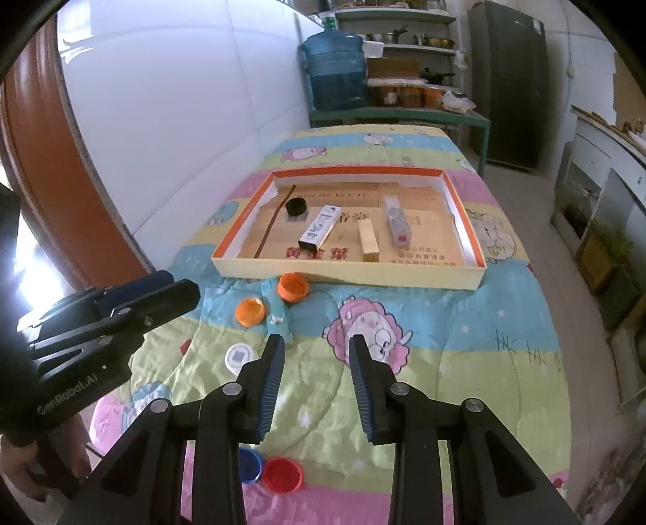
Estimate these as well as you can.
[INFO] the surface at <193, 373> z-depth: 0.209 metres.
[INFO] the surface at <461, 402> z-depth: 0.157 metres.
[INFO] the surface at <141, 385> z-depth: 0.202 metres.
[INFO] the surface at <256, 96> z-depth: 0.518 metres.
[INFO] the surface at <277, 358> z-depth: 0.105 metres.
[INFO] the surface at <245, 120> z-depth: 0.493 metres.
